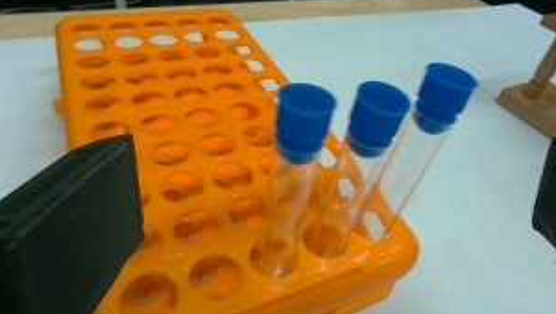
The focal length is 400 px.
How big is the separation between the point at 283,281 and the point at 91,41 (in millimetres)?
214

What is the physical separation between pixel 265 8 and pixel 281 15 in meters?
0.027

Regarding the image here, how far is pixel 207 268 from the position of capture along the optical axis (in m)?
0.153

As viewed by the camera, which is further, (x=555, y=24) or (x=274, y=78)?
(x=555, y=24)

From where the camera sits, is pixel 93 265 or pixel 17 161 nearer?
pixel 93 265

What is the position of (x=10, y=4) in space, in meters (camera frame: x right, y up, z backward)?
(-1.104, 0.631, -1.675)

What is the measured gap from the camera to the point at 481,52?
0.438 meters

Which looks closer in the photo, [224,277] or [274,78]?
[224,277]

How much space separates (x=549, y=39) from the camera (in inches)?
19.47

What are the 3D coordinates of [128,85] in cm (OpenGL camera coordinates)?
(-8.2, 3.9, -22.4)

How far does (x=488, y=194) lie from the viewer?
0.864 feet

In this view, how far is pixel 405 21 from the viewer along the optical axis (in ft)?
1.571

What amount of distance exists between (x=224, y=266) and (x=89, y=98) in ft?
0.392

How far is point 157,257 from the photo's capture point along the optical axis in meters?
0.149

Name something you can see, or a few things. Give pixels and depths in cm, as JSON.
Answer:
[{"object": "plastic rack", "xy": [187, 143], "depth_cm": 19.5}]

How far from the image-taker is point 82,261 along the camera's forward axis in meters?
0.070

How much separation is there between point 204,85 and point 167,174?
0.074 meters

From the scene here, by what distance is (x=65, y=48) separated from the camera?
24.4 cm
